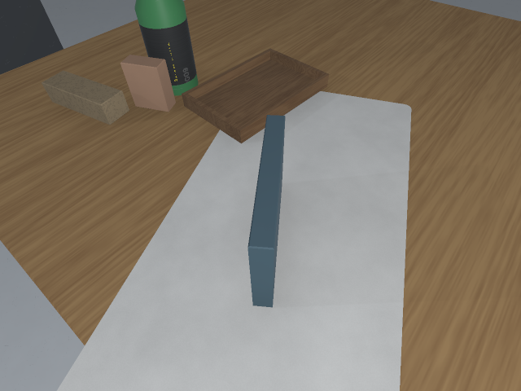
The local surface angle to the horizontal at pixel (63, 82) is 0 deg.
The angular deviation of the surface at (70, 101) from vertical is 0 deg.
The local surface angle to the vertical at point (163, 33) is 0 deg.
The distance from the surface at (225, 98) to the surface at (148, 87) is 9.3 cm.
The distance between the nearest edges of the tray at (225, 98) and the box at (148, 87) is 1.4 cm.
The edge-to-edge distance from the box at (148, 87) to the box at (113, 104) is 1.0 cm.
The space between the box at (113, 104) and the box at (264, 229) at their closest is 21.3 cm.
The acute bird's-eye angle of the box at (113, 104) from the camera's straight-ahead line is 60 deg.
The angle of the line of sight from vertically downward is 40 deg.
